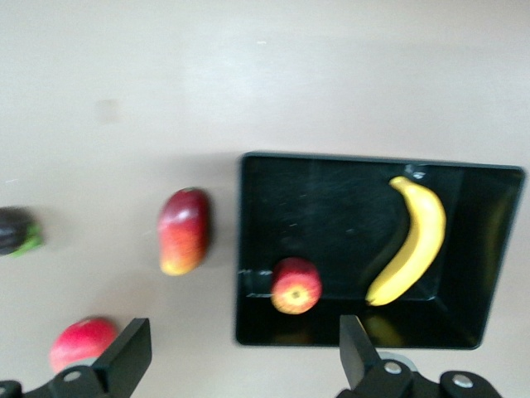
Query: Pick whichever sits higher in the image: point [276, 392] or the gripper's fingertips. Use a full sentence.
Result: In the image, the gripper's fingertips appear higher than point [276, 392].
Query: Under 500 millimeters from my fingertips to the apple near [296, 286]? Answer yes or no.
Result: yes
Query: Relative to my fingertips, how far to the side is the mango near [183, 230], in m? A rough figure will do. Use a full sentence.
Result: Measured left/right from the fingertips, the mango near [183, 230] sits 0.09 meters left.
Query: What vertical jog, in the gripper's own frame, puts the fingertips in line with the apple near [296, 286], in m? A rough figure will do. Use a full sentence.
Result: The up/down offset of the apple near [296, 286] from the tool axis, in gripper coordinates, is 0.07 meters down.
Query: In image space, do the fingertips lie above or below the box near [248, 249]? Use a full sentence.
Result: In the shot, the fingertips are below the box near [248, 249].
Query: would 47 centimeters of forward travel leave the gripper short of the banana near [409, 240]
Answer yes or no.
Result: no
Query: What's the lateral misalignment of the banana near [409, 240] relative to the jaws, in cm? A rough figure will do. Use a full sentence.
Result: The off-center distance of the banana near [409, 240] from the gripper centerline is 22 centimeters right.
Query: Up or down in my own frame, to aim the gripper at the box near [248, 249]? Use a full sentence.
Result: To aim directly at the box near [248, 249], the end effector must shift, in its own frame, down.
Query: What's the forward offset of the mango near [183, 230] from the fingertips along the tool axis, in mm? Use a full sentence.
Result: The along-axis distance from the fingertips to the mango near [183, 230] works out to 236 millimeters.
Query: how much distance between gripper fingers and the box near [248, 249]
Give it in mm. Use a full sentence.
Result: The box near [248, 249] sits 308 millimeters from the gripper's fingertips.
